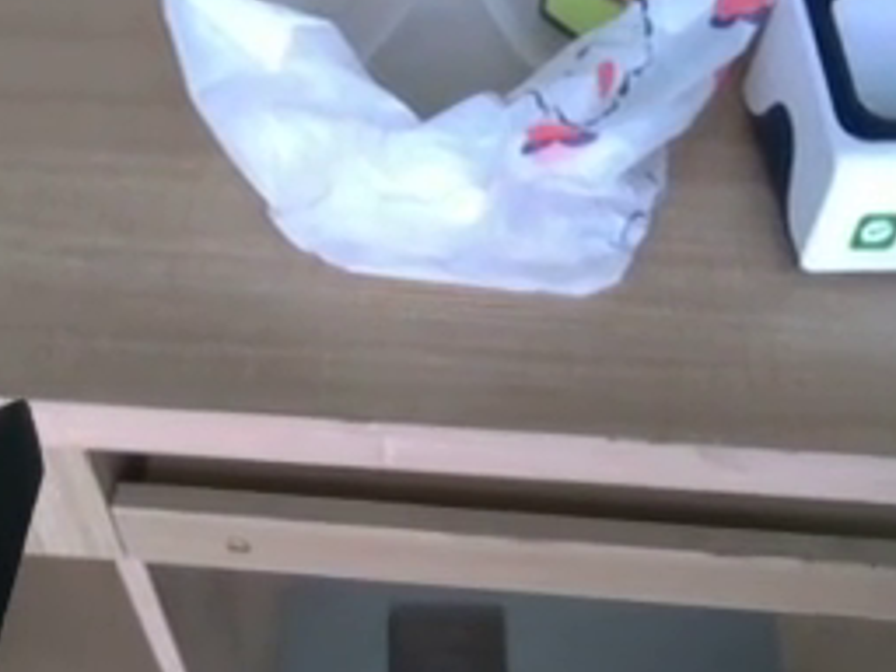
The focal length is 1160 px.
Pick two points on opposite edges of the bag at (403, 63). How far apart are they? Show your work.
Physical span ≈ 21.4 cm
Edges: (180, 63), (729, 63)
Span in pixels = 729 − 180 = 549 px
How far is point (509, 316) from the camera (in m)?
0.433
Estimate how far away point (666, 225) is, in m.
0.461
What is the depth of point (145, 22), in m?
0.527
